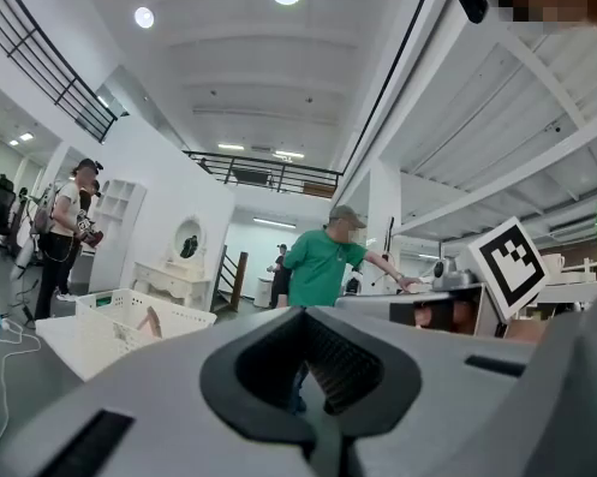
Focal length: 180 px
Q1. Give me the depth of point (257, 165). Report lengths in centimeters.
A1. 444 cm

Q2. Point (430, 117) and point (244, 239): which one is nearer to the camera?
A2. Point (430, 117)

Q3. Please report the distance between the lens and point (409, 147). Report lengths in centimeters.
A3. 140 cm

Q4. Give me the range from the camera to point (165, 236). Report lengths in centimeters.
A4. 245 cm

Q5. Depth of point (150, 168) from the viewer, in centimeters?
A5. 255 cm

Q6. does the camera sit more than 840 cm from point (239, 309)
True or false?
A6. False

